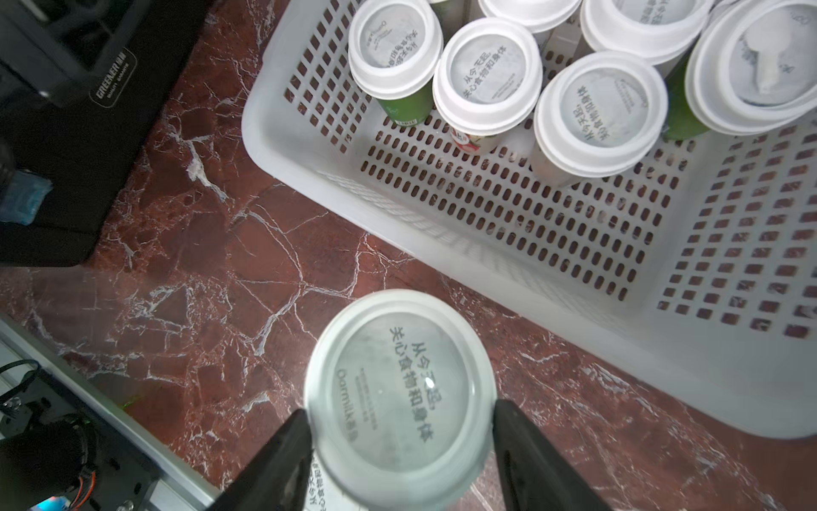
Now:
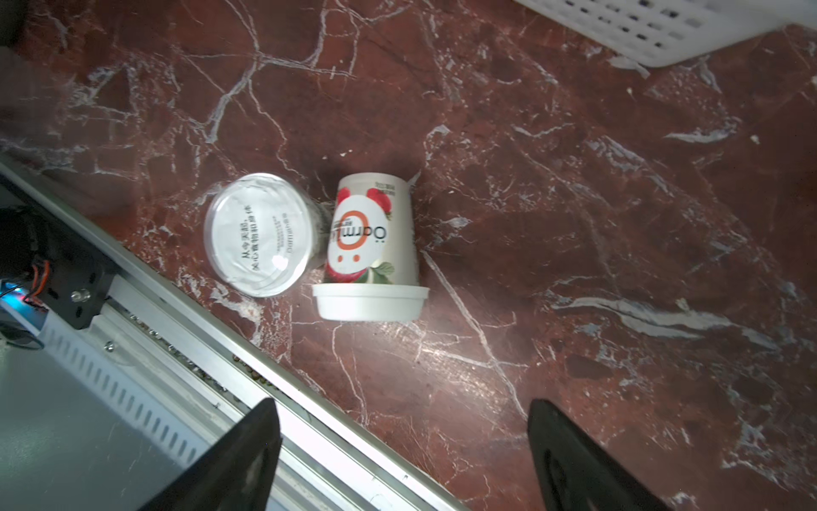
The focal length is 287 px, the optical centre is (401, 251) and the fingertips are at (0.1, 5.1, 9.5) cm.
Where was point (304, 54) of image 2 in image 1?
[342, 285]
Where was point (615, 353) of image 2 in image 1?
out of view
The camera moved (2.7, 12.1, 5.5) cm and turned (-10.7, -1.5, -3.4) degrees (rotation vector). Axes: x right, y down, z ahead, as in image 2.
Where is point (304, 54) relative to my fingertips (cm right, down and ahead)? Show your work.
Match in image 1: (342, 285)
Lens distortion: small, but non-square pixels can throw off triangulation
Depth ≈ 22.8 cm
Right of the camera ≈ -7.7 cm
Down from the camera ≈ -14.6 cm
Offset = (right, down, depth) − fingertips = (-7.7, -14.6, 22.8) − (0.1, 5.1, 9.5) = (-7.8, -19.7, 13.3) cm
Between the fingers? no
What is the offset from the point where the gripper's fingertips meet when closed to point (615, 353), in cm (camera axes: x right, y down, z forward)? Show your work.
Match in image 1: out of view, so can't triangulate
Depth ≈ 19.3 cm
Right of the camera ≈ 14.4 cm
Down from the camera ≈ 6.4 cm
Offset = (right, down, depth) − fingertips = (14.4, 6.4, 19.3) − (0.1, 5.1, 9.5) = (14.3, 1.3, 9.8) cm
Between the fingers? no
